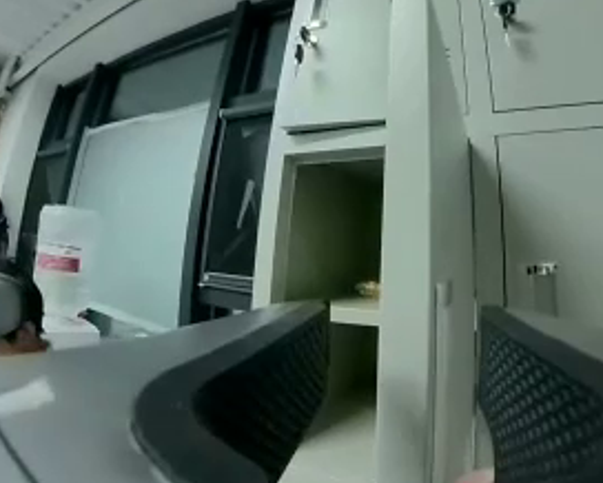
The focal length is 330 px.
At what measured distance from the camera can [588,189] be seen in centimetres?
26.2

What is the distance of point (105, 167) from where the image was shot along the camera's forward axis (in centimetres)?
233.3

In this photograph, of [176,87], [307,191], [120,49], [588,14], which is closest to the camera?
[588,14]

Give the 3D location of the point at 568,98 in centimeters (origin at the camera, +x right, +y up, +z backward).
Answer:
(29.4, 15.0, -27.0)

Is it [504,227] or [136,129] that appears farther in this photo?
[136,129]

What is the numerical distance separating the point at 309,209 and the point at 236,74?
4.645 ft

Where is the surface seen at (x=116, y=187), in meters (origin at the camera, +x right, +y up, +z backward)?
(-1.234, 0.305, -2.206)

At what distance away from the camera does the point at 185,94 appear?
201.7 centimetres

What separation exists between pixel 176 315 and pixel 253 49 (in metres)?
1.457

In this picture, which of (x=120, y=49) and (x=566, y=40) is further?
(x=120, y=49)

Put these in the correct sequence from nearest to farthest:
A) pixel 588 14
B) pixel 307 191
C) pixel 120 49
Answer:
pixel 588 14, pixel 307 191, pixel 120 49

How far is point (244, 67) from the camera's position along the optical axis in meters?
1.679

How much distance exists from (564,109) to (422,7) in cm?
27.7

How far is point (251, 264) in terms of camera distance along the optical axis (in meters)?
1.744

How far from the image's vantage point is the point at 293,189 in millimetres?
489

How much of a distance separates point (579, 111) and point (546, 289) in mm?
204

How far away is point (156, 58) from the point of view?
2.293 m

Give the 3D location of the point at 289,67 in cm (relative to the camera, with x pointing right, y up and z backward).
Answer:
(-3.0, 26.7, -48.7)

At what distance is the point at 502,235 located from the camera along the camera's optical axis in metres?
0.316

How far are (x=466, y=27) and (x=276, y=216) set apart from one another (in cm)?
36.7

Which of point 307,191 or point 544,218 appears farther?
point 307,191

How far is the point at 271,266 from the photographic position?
1.543ft

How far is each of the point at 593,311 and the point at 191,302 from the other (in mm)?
1474
